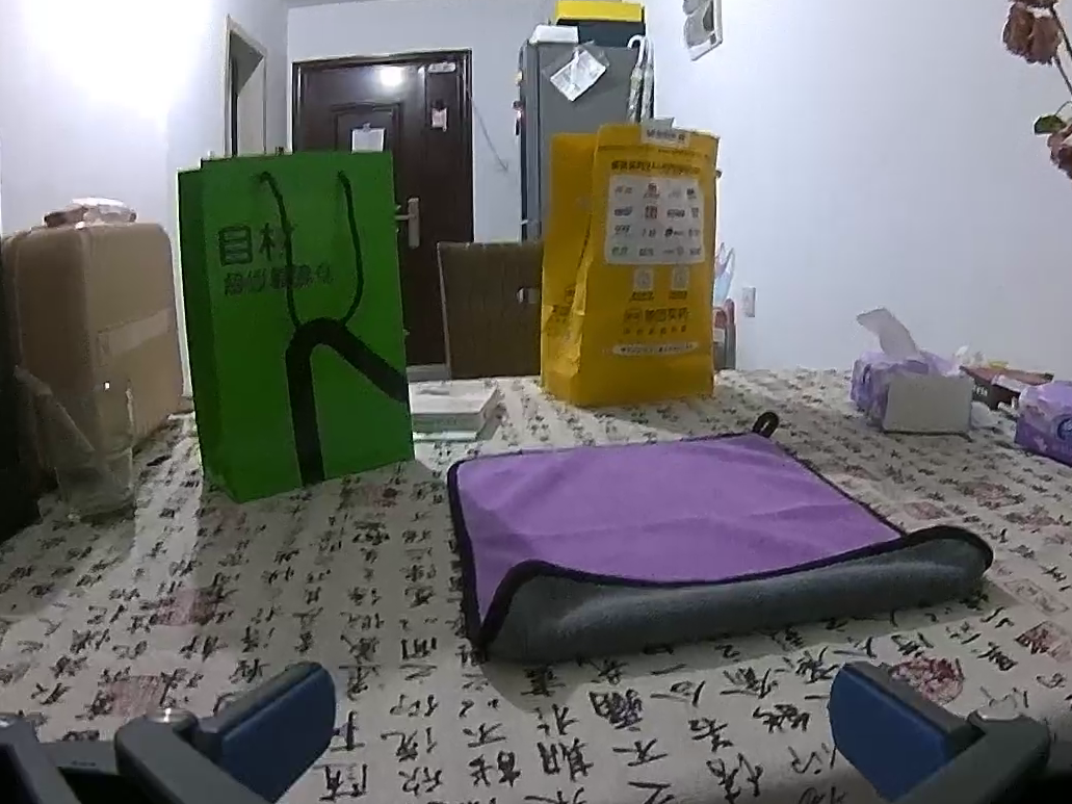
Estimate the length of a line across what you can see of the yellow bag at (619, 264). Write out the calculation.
Real size ~ 19.3 cm
Edges: (544, 263), (714, 266)
Size in the image = sqrt((714 - 544)**2 + (266 - 263)**2) = 170 px
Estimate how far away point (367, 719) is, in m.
0.315
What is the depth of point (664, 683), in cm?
34.4
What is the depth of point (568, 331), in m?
0.862
